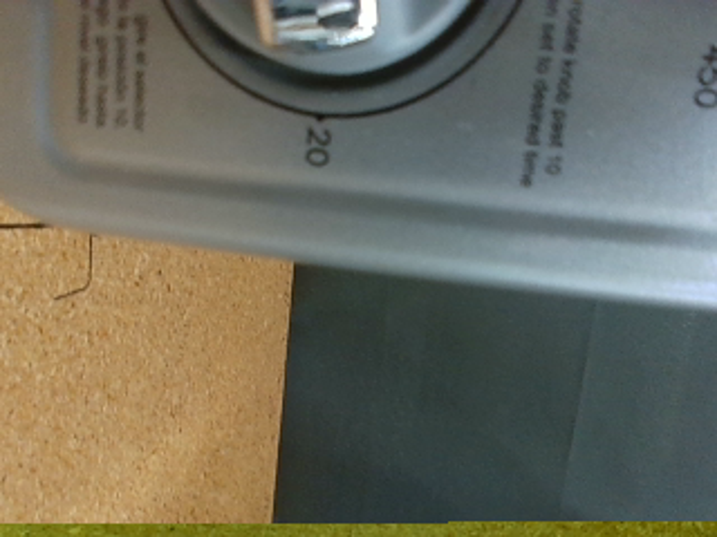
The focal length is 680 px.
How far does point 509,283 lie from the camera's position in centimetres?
7.7

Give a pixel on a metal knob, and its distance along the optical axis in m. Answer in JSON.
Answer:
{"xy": [314, 19], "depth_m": 0.055}

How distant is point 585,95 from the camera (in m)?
0.073

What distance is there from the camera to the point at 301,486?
482mm

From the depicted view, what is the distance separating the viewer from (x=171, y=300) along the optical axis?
0.964 feet

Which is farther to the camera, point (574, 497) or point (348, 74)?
point (574, 497)

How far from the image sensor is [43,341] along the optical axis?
216 mm

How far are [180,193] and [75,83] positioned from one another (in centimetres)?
1.7

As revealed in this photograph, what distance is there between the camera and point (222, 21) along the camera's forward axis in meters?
0.073

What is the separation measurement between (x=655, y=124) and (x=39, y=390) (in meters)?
0.205

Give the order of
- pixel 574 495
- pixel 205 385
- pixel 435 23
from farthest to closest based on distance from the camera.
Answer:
pixel 574 495 > pixel 205 385 > pixel 435 23

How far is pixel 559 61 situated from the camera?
0.237 ft

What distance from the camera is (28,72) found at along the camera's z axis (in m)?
0.080

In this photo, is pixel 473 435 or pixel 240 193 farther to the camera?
pixel 473 435

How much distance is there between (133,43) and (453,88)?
0.036m

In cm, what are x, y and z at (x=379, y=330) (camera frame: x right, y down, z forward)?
(0.7, 4.2, 44.9)

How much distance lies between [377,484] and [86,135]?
42.2 cm

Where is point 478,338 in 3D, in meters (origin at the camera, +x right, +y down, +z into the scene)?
(0.069, 0.047, 0.434)
